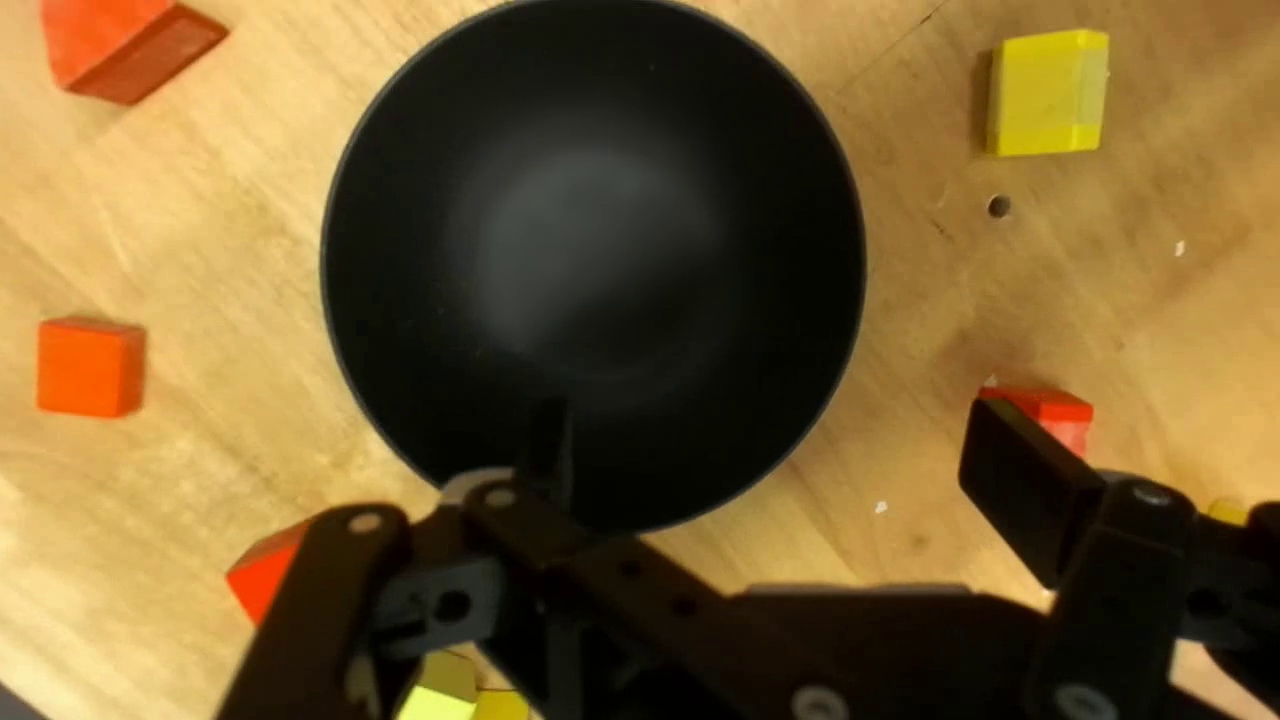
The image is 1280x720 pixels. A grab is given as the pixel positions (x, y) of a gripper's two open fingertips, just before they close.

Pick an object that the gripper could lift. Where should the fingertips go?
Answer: [[28, 354], [171, 374]]

